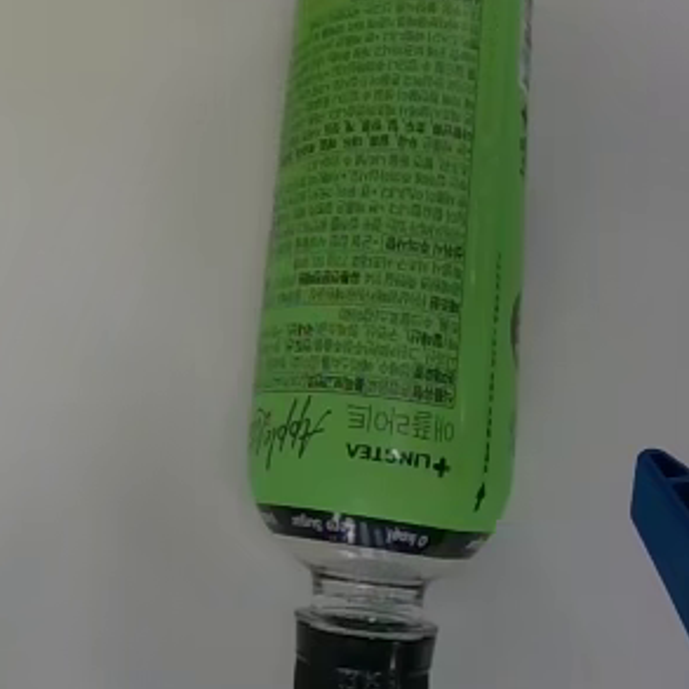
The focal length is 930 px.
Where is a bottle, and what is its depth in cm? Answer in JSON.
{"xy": [384, 393], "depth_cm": 19.4}
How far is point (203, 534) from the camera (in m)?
0.253
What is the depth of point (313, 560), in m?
0.204
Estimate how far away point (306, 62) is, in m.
0.231
